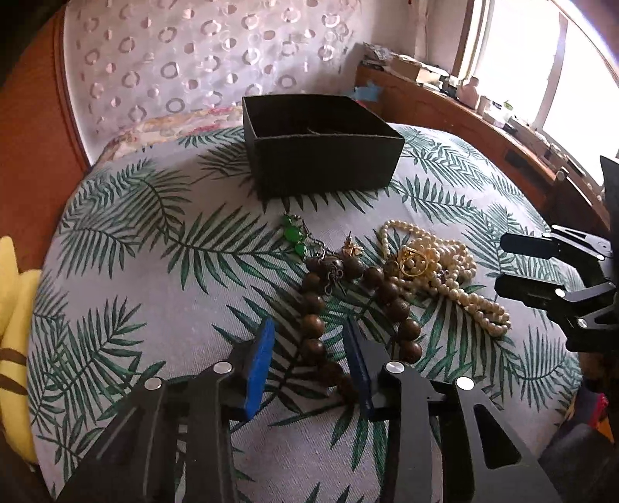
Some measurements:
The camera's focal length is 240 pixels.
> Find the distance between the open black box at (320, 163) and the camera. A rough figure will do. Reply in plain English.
I'd say 17 centimetres.
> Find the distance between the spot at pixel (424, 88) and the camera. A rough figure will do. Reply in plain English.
I'd say 113 centimetres.
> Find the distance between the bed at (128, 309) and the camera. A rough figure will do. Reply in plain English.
I'd say 12 centimetres.
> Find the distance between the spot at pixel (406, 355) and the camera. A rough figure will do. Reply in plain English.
I'd say 12 centimetres.
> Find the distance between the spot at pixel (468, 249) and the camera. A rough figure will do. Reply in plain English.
I'd say 18 centimetres.
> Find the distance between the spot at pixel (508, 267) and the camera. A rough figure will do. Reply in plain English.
I'd say 18 centimetres.
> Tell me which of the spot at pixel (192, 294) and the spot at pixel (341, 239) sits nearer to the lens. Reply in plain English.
That's the spot at pixel (192, 294).
